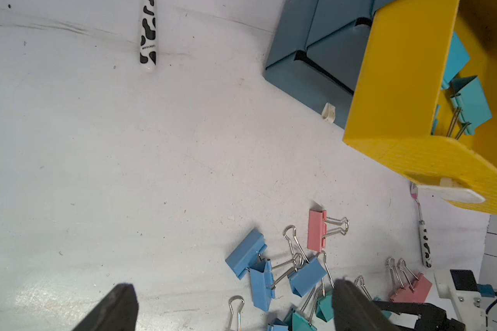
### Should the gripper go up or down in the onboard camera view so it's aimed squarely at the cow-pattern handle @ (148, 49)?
Aiming the end effector at the cow-pattern handle @ (148, 49) requires, in the camera image, a move up.

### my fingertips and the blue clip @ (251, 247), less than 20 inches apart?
yes

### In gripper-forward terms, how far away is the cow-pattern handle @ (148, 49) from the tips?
The forward offset of the cow-pattern handle @ (148, 49) from the gripper's fingertips along the gripper's pointing direction is 8.3 inches.

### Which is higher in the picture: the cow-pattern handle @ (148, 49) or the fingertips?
The cow-pattern handle @ (148, 49) is higher in the picture.

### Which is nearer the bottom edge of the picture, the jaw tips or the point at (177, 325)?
The point at (177, 325) is closer to the bottom edge than the jaw tips.

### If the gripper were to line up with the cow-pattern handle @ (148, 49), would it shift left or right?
The lateral correction needed for the cow-pattern handle @ (148, 49) is to the left.

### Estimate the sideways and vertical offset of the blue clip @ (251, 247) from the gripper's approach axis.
The sideways and vertical offset from the gripper's axis to the blue clip @ (251, 247) is 1.1 inches right and 5.9 inches down.

